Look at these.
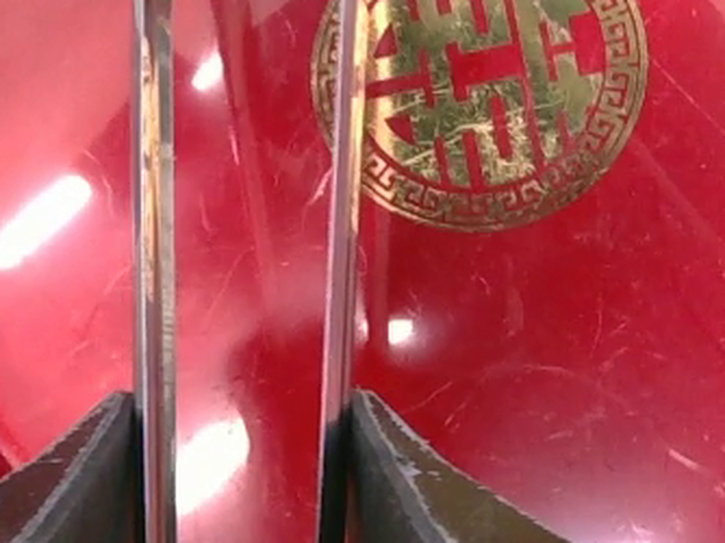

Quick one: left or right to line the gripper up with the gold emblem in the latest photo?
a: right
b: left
a
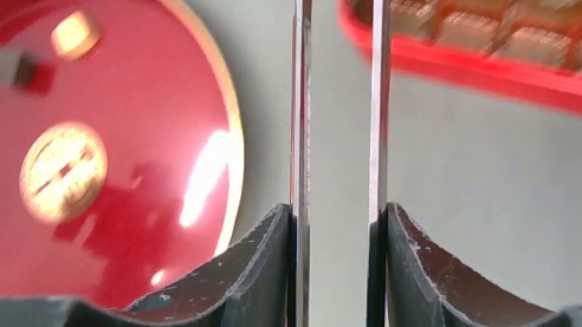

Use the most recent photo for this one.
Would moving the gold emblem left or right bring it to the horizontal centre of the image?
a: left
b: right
b
